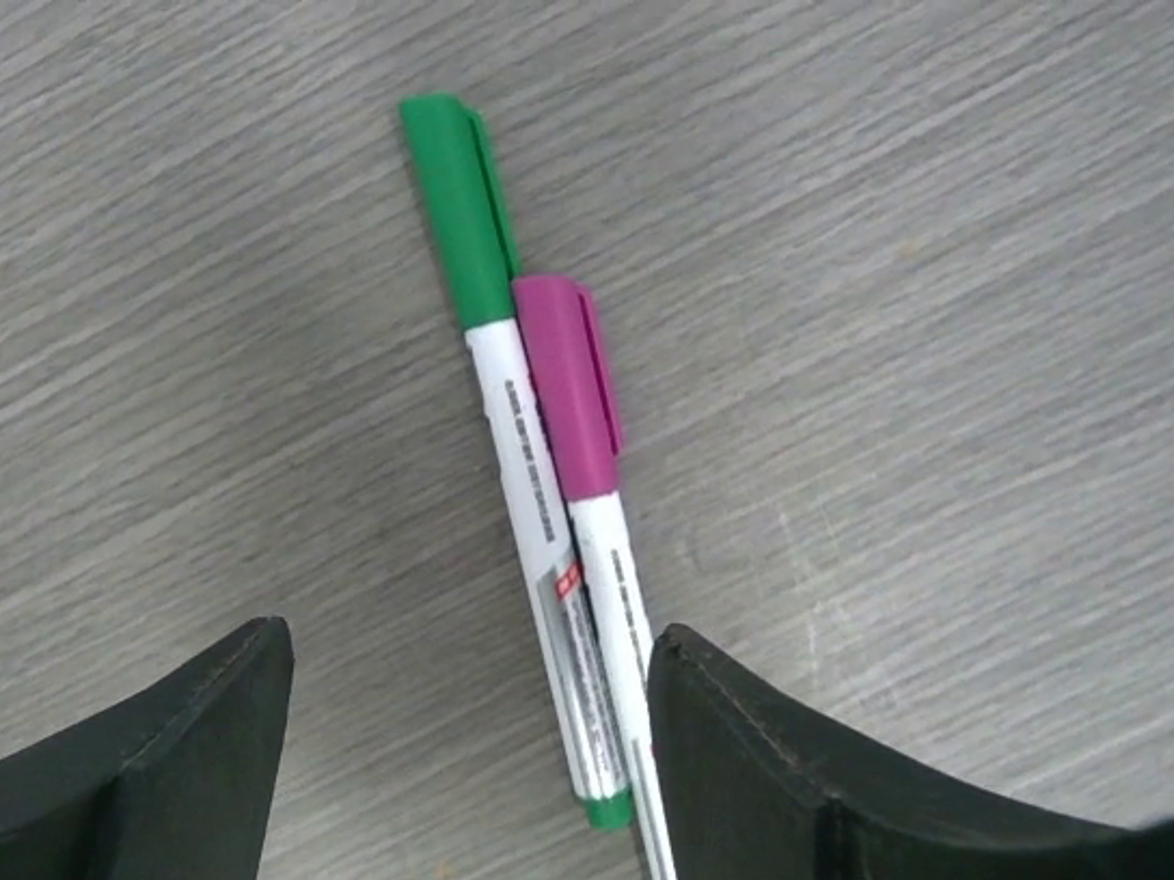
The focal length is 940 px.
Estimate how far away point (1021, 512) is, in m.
0.18
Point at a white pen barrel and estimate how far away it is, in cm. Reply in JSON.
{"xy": [596, 516], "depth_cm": 17.2}
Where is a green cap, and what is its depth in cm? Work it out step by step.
Location: (456, 173)
Endpoints: (436, 95), (496, 320)
Size in pixels = sqrt((496 - 436)^2 + (320 - 95)^2) = 233 px
Physical size ≈ 4.1 cm
Distance from the camera = focal length * physical size / size in pixels = 940 * 4.1 / 233 = 16.5 cm
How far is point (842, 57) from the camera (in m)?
0.17
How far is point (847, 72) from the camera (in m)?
0.17
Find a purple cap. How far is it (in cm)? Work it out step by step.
Location: (557, 324)
Endpoints: (546, 277), (601, 495)
Size in pixels = sqrt((601 - 546)^2 + (495 - 277)^2) = 225 px
Physical size ≈ 4.0 cm
Distance from the camera = focal length * physical size / size in pixels = 940 * 4.0 / 225 = 16.7 cm
